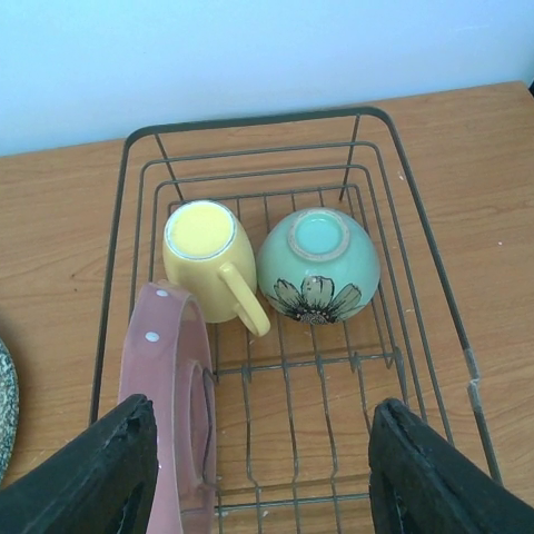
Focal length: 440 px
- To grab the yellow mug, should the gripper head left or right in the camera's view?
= left
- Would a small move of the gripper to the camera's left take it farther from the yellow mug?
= no
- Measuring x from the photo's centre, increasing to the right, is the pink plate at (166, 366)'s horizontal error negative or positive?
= negative
